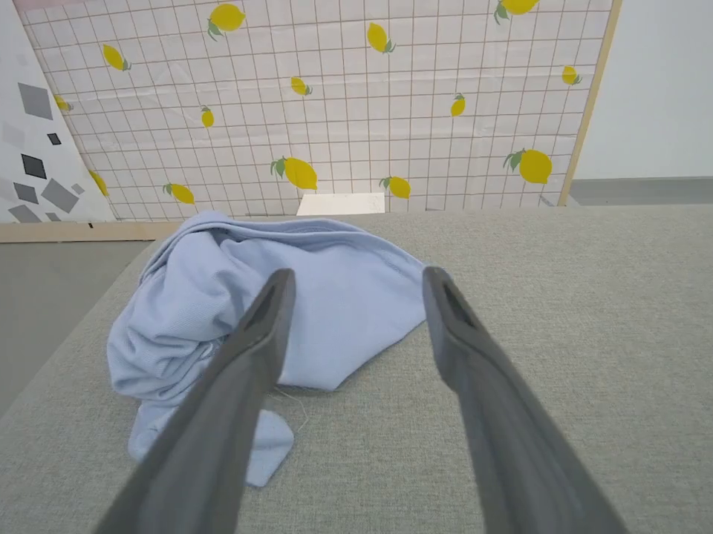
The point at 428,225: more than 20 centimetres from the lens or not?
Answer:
yes
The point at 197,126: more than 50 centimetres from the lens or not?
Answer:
yes
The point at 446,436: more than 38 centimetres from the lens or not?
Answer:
no
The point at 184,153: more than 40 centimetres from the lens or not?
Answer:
yes
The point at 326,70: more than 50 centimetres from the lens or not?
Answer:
yes
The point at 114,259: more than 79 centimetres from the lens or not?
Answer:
yes
